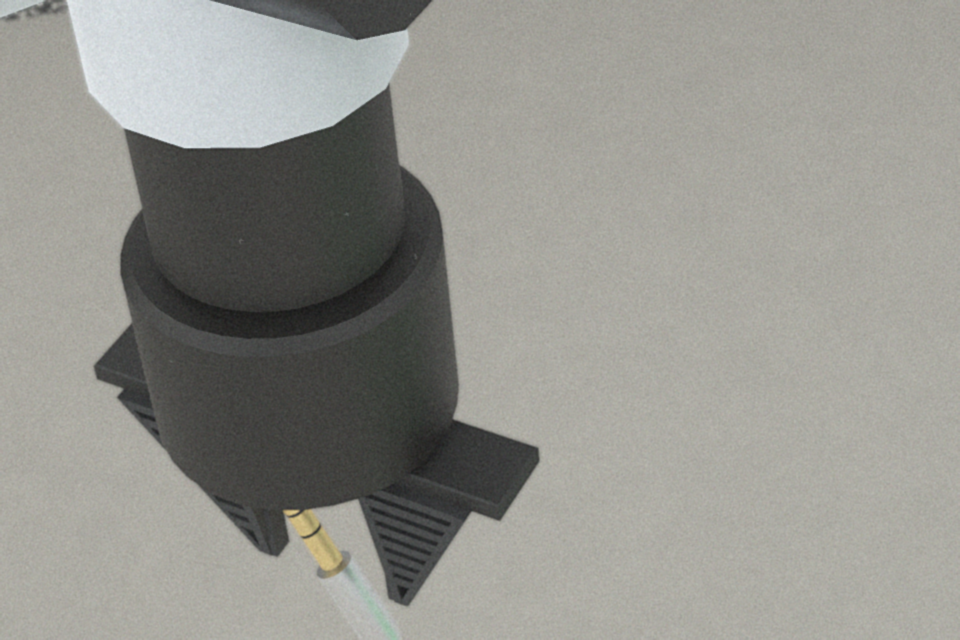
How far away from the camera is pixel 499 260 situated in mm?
2293

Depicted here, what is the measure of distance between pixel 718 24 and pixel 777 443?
2.386ft

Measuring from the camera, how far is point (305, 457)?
497mm

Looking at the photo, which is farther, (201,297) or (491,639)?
(491,639)

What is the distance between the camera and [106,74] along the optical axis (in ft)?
1.439

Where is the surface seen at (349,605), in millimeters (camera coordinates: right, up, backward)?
(-35, -76, -581)

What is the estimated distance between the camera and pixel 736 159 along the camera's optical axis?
2421mm

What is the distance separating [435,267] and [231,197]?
0.058 metres

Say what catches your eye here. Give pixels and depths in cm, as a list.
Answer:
- plug (345, 581): 57.8 cm

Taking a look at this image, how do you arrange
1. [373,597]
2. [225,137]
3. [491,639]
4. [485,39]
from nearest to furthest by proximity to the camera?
1. [225,137]
2. [373,597]
3. [491,639]
4. [485,39]

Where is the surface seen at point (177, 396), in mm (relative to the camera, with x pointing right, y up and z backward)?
(-69, -17, -496)

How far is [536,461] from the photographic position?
524 millimetres

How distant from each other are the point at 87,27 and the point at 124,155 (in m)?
2.039

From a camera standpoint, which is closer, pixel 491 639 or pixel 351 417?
pixel 351 417

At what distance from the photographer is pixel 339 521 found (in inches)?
79.04

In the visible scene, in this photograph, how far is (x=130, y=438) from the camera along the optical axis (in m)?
2.096

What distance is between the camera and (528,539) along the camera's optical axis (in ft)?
6.517

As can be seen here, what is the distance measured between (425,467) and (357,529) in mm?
1491
